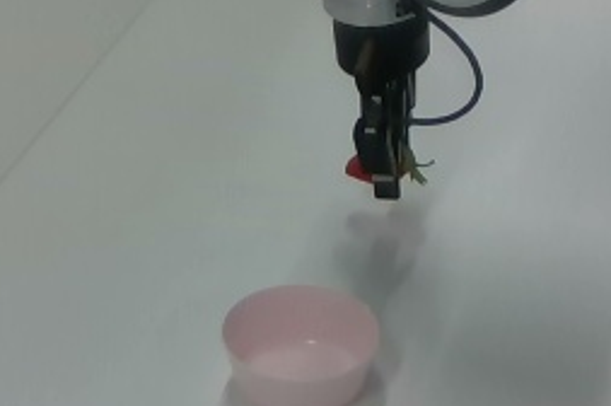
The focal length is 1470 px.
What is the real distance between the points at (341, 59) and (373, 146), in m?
0.07
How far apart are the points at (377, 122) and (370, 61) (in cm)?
4.8
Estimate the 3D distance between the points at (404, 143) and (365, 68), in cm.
12.9
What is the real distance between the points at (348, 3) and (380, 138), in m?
0.11
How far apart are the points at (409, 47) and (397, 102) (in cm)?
5.8
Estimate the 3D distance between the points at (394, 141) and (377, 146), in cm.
4.1
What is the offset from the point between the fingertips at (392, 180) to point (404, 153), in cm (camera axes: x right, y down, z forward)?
1.1, -2.3, 0.4
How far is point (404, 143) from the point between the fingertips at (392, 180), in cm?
3.2
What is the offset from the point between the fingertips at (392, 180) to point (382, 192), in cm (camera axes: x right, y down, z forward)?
-1.3, 1.2, -2.9
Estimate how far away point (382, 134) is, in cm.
115.4
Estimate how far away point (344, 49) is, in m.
1.16
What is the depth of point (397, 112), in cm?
118.8
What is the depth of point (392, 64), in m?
1.15
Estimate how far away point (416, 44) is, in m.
1.14
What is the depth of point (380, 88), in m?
1.16
